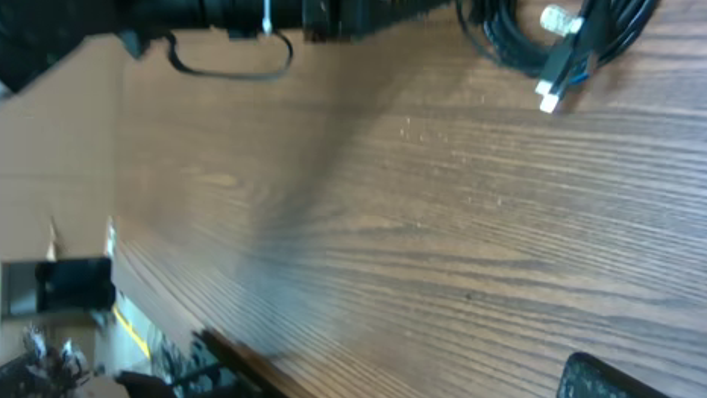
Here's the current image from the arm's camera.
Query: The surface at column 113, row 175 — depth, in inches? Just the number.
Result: 36.0
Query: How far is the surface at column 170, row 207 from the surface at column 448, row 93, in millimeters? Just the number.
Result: 501
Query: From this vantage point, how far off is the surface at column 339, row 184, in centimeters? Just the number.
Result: 43.9
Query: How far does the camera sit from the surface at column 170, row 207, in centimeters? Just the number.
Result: 71.4
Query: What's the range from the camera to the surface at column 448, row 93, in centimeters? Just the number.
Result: 35.4
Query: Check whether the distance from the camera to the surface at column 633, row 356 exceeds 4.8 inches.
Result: Yes
